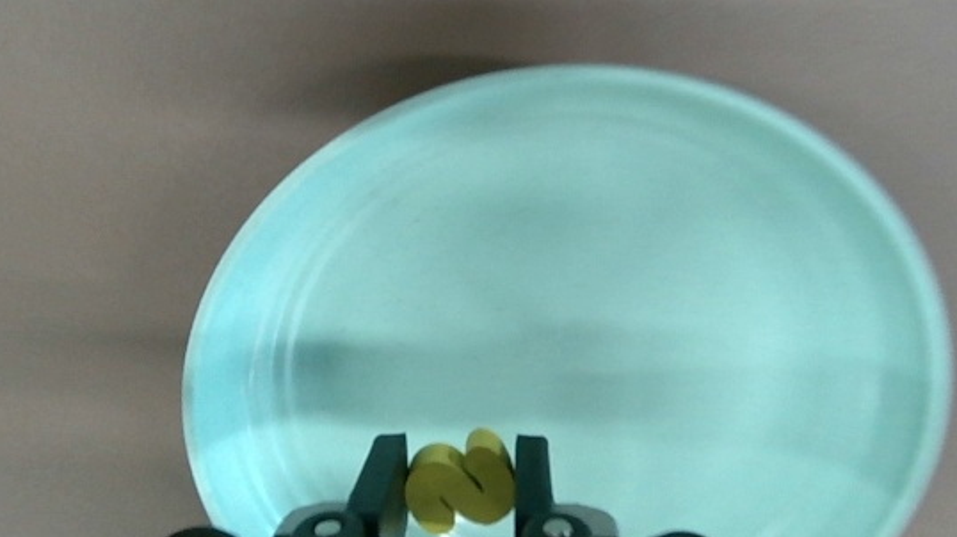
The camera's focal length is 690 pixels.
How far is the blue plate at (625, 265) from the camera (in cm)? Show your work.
Physical span: about 19.7 cm
Edge pixels: (211, 283), (948, 364)
Span in pixels = sqrt((948 - 211)^2 + (364 - 283)^2) = 741 px
Distance = focal length * physical span / span in pixels = 690 * 19.7 / 741 = 18.3 cm
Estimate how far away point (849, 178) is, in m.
0.180
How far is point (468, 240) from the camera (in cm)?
18.7
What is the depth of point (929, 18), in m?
0.171
